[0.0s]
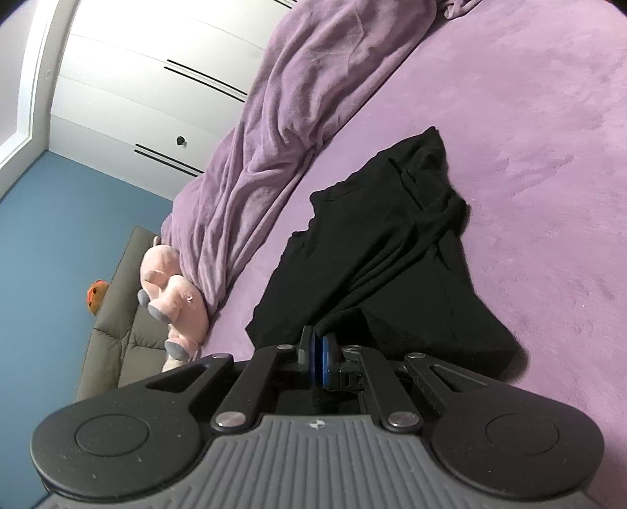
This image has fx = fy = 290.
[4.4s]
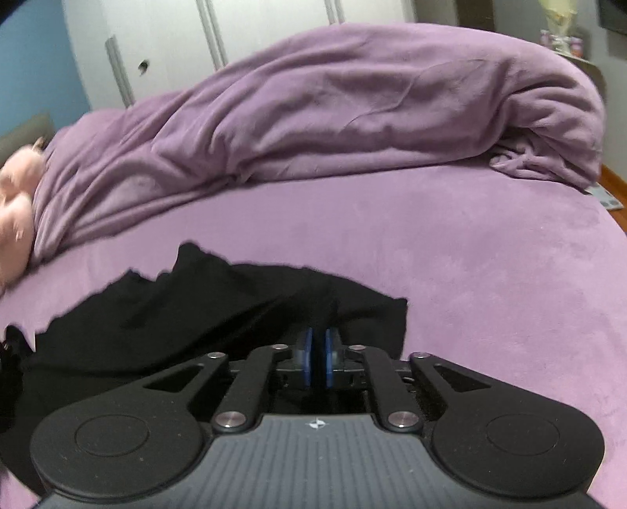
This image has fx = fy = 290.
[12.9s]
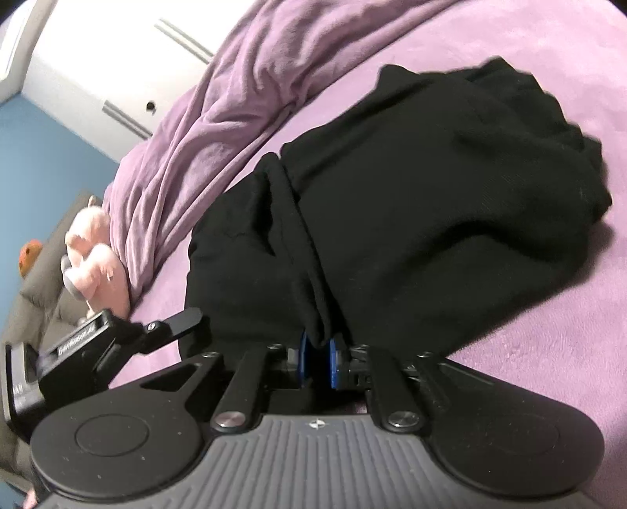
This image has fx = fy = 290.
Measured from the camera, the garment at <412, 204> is 0.14 m away.
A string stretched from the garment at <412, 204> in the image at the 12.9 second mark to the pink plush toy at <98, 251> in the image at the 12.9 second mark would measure 0.82 m.
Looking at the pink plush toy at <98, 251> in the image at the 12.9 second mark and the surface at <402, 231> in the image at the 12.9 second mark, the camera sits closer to the surface at <402, 231> in the image at the 12.9 second mark.
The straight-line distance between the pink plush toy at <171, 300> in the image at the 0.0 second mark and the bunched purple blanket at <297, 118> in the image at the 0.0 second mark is 0.67 m.
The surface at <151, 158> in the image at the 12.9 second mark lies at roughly 0.62 m from the camera.
